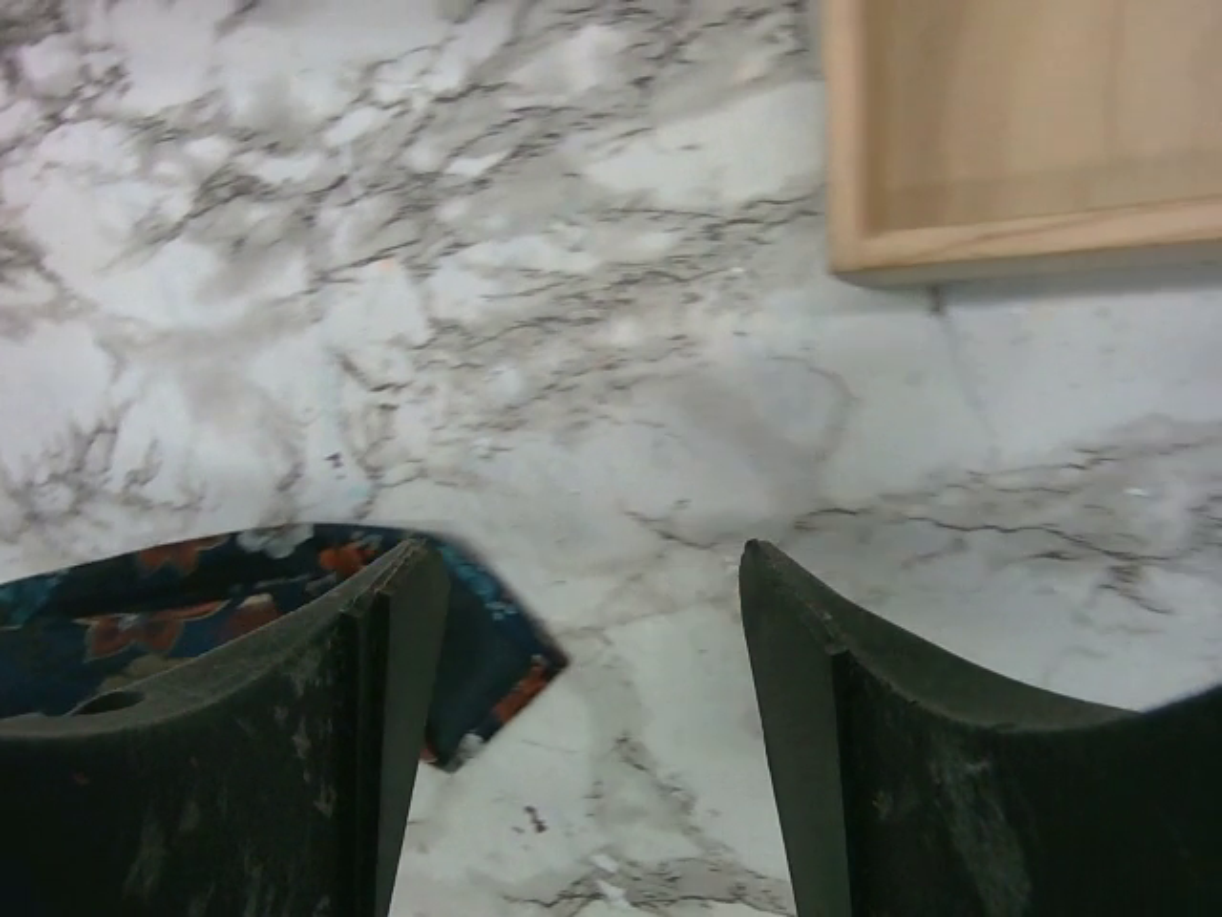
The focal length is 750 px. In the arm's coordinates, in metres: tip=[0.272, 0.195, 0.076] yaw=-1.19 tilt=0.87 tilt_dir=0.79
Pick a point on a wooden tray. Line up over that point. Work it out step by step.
Wooden tray: pixel (1012, 134)
Going straight down, the gripper lands at: (694, 515)
Gap right in the image ≈ 0.074 m
Gap up in the image ≈ 0.087 m
Image right, in the arm's axes = (cos(yaw), sin(yaw)) = (cos(-1.19), sin(-1.19)) = (0.372, -0.928)
Image up, in the arm's axes = (-sin(yaw), cos(yaw)) = (0.928, 0.372)
Move = gap right × image right + gap up × image up = 0.074 × (0.372, -0.928) + 0.087 × (0.928, 0.372) = (0.108, -0.036) m
Goal = tip + move = (0.272, 0.195) + (0.108, -0.036) = (0.380, 0.159) m
Distance to move = √(0.108² + (-0.036)²) = 0.114 m
Lined up to begin with (within 0.02 m)? 0.114 ≥ 0.02, so no
